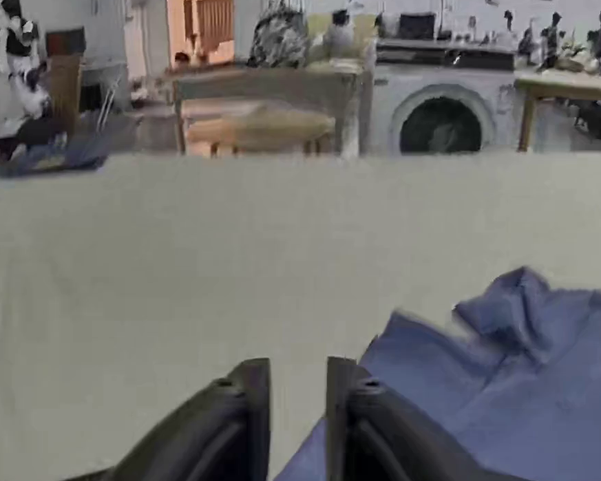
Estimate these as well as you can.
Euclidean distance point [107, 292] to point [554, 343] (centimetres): 53.5
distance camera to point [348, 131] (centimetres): 170.8
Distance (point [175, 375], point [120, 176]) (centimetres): 63.4
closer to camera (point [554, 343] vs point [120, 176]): point [554, 343]
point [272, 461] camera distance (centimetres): 28.8
